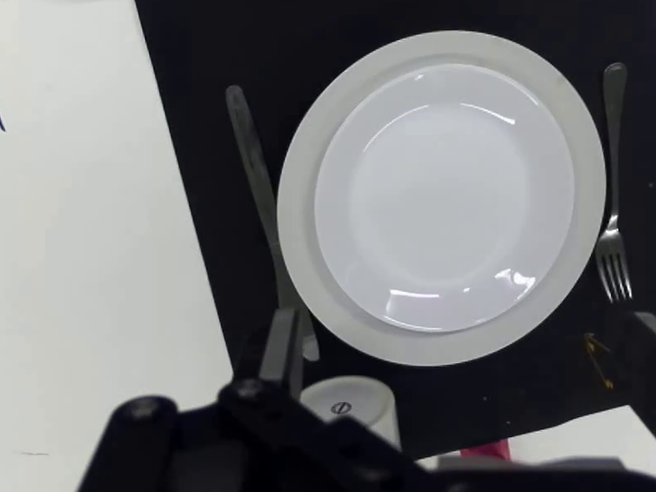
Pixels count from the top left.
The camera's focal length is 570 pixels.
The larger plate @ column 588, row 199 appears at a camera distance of 16 inches.
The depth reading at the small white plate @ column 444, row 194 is 16 inches.
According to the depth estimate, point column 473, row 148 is 16 inches from the camera.
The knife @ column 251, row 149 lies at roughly 16 inches from the camera.
